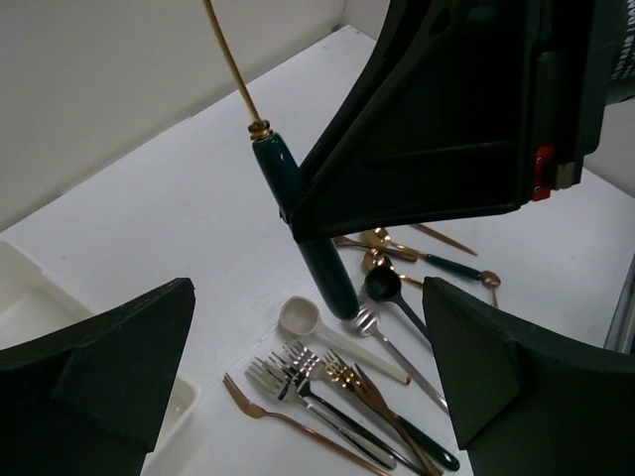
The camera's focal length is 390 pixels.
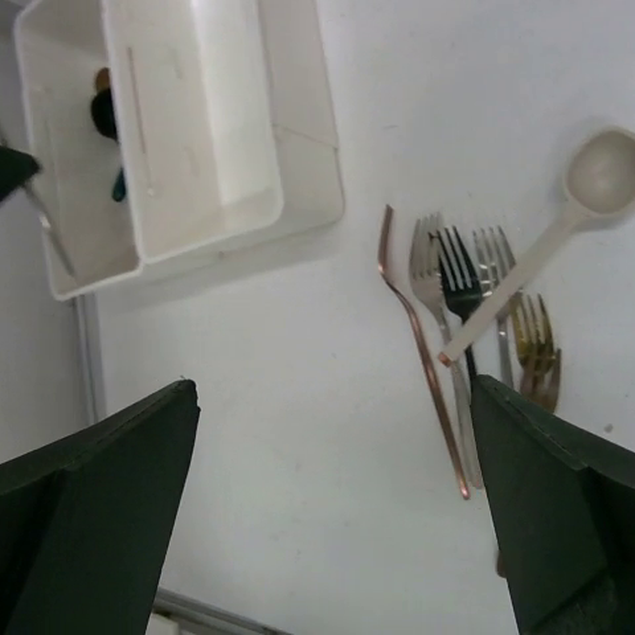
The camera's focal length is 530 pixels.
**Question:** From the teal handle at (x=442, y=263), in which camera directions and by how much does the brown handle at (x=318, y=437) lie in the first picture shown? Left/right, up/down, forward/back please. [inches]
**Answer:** left by 6.9 inches, down by 7.0 inches, back by 5.6 inches

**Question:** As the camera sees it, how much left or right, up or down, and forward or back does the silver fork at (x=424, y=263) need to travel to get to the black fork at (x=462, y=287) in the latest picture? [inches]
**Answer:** right by 0.9 inches, down by 0.7 inches, back by 0.6 inches

